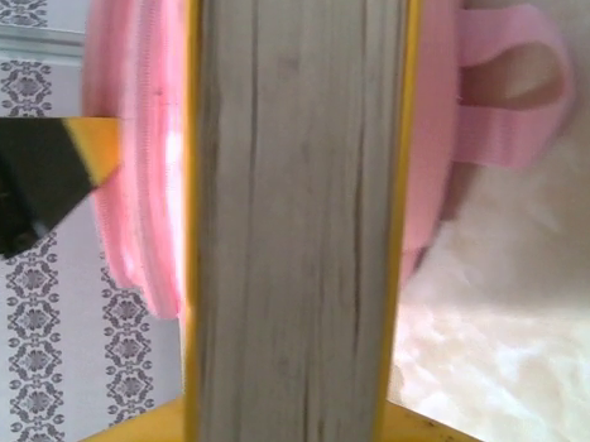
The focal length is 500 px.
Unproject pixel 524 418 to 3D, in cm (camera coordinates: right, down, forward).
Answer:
(9.7, 8.3, 21.0)

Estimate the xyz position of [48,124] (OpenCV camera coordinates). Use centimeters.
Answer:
(-11.2, -4.4, 22.2)

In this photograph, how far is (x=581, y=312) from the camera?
0.614ft

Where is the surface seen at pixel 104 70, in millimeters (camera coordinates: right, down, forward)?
(-96, -76, 245)

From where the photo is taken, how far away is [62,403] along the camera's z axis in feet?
2.35

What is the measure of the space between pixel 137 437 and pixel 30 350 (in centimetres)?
75.2

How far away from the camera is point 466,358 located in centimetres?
23.8

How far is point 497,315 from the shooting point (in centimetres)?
22.2

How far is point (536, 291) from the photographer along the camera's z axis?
8.03 inches

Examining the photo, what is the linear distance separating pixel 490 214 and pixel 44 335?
69.7 cm

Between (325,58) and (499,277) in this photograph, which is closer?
(325,58)

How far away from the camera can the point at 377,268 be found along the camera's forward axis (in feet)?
0.17

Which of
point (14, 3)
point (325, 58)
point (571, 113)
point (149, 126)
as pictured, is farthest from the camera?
point (14, 3)

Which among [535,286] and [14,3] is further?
[14,3]

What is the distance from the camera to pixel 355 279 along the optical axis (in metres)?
0.05

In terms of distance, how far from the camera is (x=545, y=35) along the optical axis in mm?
195

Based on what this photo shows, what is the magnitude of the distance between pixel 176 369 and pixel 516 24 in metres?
0.72

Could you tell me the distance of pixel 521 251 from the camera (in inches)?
8.24

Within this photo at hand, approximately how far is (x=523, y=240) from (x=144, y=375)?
27.24 inches

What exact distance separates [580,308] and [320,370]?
171 millimetres

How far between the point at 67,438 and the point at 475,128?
29.14 inches

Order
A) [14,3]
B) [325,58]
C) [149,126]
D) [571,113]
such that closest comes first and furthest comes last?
1. [325,58]
2. [571,113]
3. [149,126]
4. [14,3]

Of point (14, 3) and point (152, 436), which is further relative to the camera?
point (14, 3)
